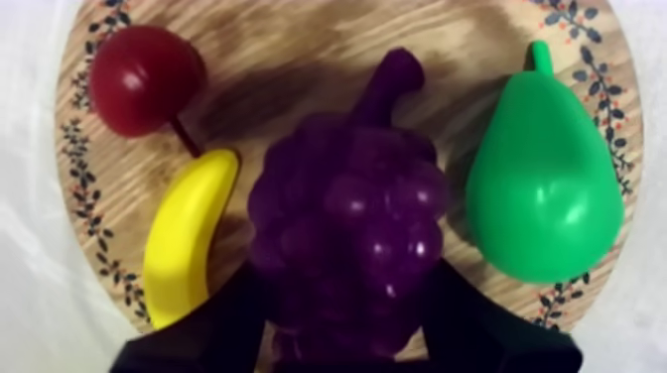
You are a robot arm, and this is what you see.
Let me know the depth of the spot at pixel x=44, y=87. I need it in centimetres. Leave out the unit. 18.3
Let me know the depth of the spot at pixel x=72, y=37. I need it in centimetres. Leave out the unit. 16.1
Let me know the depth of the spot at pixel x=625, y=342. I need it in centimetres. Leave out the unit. 19.9
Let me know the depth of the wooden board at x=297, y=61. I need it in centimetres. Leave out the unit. 16.6
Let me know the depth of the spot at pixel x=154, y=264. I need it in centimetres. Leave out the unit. 16.8
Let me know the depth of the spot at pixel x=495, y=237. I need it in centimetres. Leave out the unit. 13.1
